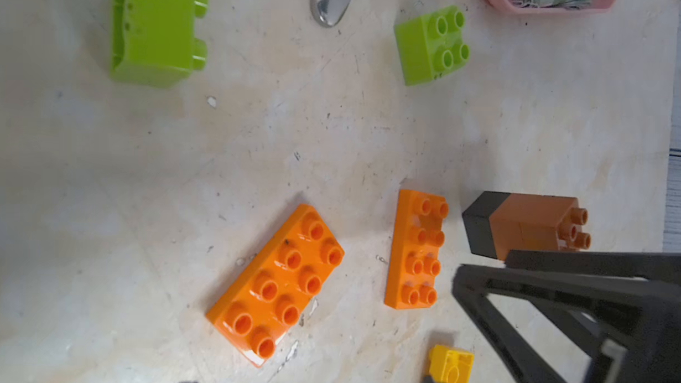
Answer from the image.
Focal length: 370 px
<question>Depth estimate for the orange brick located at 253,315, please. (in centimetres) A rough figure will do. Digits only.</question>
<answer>15</answer>
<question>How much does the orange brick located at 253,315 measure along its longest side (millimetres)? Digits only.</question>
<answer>61</answer>
